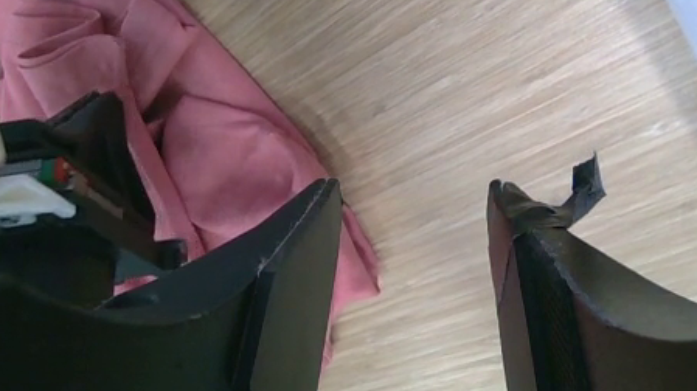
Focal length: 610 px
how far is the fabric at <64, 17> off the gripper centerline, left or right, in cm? 18.8 left
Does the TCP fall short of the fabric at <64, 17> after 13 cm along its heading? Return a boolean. True
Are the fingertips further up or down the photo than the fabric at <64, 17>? Down
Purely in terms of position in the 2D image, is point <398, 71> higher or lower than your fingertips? Higher
